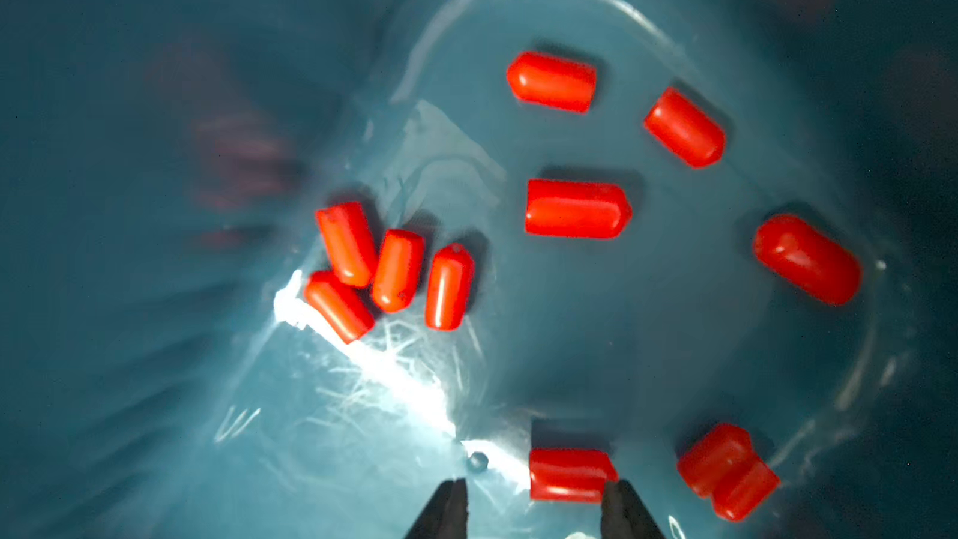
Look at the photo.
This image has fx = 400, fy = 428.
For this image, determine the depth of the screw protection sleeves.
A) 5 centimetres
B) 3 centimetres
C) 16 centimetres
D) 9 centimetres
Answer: D) 9 centimetres
